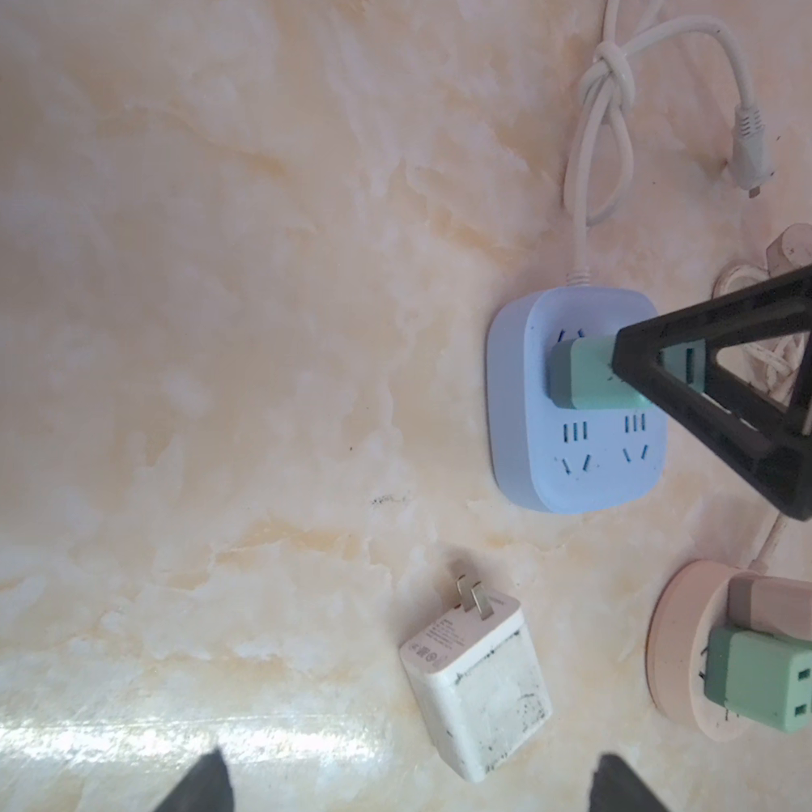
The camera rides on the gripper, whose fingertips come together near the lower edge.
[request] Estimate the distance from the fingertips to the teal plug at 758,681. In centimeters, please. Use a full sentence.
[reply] The gap between the jaw tips and the teal plug at 758,681 is about 27.7 centimeters.
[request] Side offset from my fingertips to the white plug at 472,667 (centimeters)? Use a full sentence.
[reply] The left/right displacement of the white plug at 472,667 relative to the tool tip is 2.6 centimeters right.
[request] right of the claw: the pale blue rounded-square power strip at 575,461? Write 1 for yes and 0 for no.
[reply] 1
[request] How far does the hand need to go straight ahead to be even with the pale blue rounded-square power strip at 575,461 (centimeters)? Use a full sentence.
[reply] The remaining forward travel before the fingers are even with the pale blue rounded-square power strip at 575,461 is 16.2 centimeters.
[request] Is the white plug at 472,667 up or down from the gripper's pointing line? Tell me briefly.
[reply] It's down in the gripper's frame.
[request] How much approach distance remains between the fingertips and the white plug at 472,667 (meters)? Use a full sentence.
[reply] In the pointing direction, the distance still to close between the jaws and the white plug at 472,667 is 0.106 meters.
